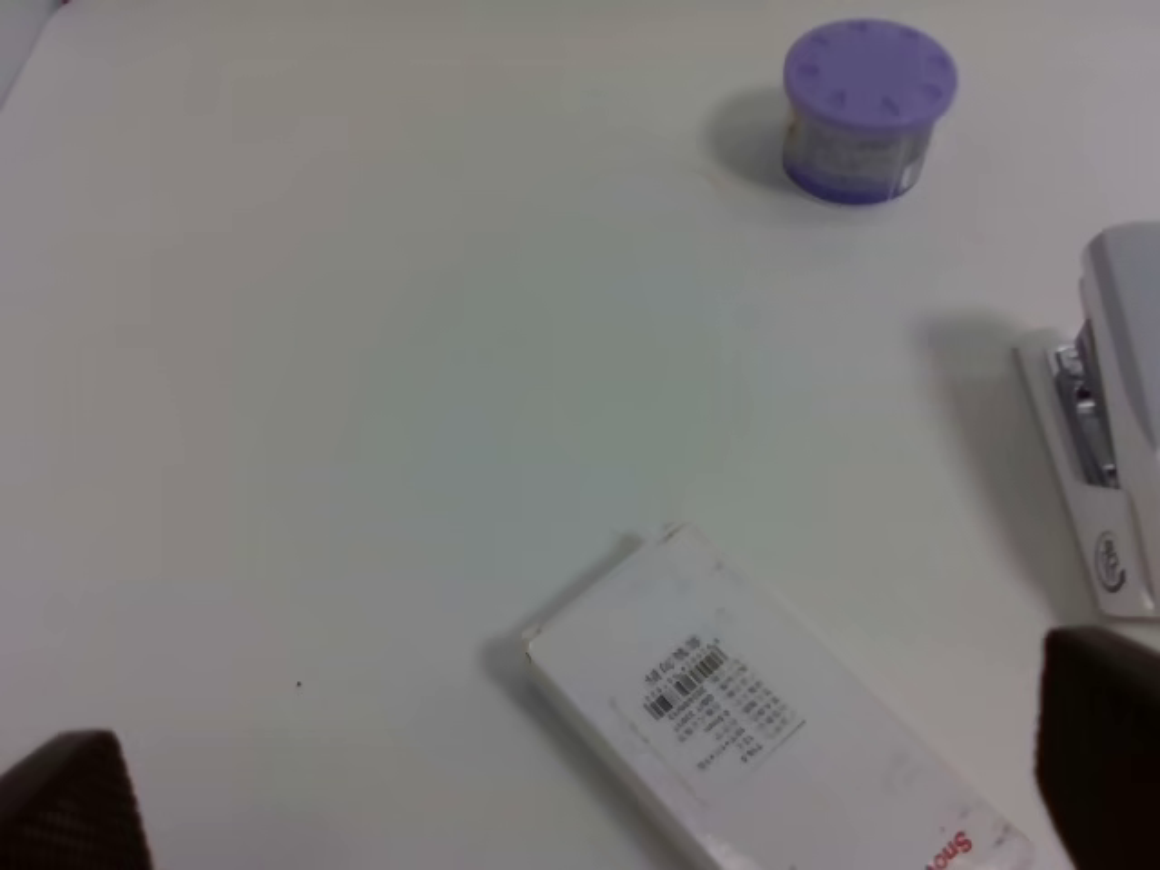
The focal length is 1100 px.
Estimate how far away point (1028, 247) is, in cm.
49.9
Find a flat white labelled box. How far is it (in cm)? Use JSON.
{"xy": [744, 709], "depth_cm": 32.8}
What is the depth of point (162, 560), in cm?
39.4
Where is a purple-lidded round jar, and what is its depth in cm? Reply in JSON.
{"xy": [870, 107], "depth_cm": 47.9}
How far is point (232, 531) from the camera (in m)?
0.40
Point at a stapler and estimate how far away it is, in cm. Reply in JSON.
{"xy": [1121, 419], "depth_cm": 35.3}
